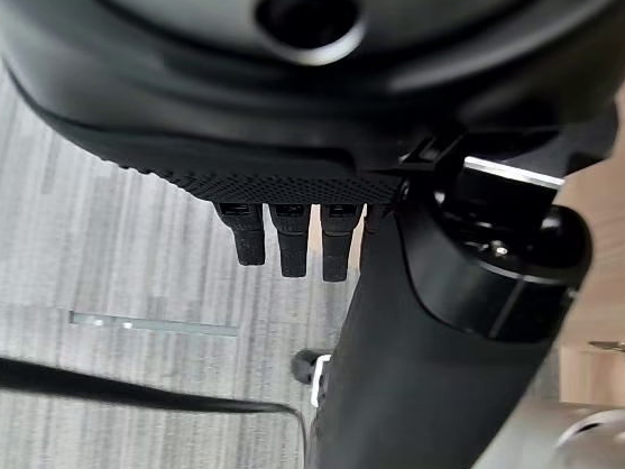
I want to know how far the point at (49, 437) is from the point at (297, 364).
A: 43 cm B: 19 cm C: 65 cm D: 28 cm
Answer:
A
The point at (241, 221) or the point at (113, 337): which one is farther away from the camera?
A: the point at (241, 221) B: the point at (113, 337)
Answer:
B
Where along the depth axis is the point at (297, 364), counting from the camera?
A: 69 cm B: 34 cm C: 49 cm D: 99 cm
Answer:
C
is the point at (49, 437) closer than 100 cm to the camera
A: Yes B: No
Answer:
A
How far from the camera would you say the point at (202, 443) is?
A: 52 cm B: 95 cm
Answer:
A
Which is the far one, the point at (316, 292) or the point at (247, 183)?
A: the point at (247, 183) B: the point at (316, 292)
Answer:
B
